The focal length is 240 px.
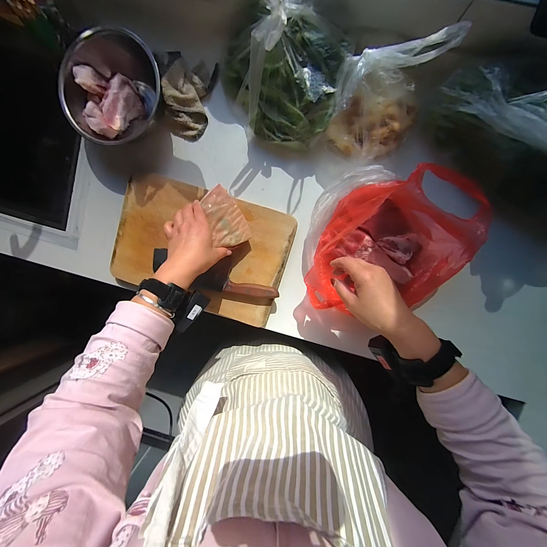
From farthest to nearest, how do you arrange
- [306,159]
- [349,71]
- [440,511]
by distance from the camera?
[306,159], [349,71], [440,511]

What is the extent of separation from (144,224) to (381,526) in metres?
0.597

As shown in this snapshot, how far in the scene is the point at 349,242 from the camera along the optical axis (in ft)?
1.542

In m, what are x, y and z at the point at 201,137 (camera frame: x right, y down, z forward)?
(-0.155, -0.295, 0.516)

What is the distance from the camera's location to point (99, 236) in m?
0.580

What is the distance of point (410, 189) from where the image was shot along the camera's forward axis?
15.45 inches

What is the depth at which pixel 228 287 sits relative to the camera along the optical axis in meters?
0.508

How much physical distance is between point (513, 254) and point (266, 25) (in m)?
0.607

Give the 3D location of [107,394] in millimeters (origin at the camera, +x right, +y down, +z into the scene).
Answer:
(-193, 140, 276)

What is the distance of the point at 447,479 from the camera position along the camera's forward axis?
337mm

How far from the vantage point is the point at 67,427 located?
23.9cm

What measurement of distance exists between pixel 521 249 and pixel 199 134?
27.28 inches

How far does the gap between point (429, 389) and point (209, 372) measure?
1.422ft

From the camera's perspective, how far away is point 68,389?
0.263 meters

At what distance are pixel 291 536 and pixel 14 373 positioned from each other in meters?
1.275

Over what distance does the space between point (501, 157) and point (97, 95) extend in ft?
2.536

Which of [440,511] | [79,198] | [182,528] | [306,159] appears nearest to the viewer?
[182,528]

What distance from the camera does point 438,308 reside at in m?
0.565

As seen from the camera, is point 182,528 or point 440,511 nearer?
point 182,528

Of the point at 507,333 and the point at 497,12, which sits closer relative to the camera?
the point at 497,12

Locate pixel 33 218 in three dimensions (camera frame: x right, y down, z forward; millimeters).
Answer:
(-579, -133, 575)

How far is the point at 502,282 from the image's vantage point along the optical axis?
50.1 cm

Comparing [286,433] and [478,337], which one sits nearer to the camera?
[286,433]
